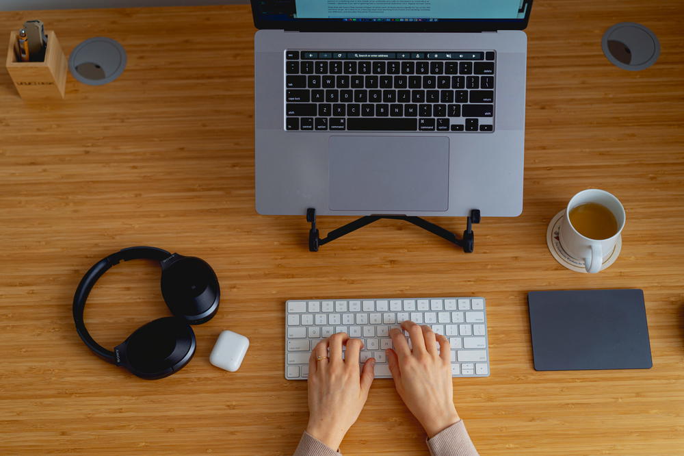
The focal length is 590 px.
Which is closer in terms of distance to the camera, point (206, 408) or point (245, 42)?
point (206, 408)

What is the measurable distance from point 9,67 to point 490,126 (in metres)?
0.87

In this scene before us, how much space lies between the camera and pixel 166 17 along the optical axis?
46.4 inches

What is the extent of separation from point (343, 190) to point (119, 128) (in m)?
0.46

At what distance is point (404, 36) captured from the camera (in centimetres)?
99

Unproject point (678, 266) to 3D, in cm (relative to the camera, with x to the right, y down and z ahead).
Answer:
(59, 7, 104)

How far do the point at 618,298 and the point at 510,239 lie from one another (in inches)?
8.0

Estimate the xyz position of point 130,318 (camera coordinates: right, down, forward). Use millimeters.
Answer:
(-368, 156, 1030)

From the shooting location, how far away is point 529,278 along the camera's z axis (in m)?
1.04

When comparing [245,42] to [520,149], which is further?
[245,42]

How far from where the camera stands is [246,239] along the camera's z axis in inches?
42.1

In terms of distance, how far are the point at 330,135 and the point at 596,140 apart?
0.51 m

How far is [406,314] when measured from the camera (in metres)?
1.01

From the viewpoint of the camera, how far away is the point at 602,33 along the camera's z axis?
1.15 metres

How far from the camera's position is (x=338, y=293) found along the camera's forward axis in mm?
1036

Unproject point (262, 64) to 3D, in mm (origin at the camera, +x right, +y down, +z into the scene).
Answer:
(-133, -273, 986)

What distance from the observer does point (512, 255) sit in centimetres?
105

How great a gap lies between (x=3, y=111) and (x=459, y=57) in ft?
2.83

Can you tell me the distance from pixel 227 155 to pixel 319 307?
337 mm

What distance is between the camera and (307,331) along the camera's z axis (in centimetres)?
100
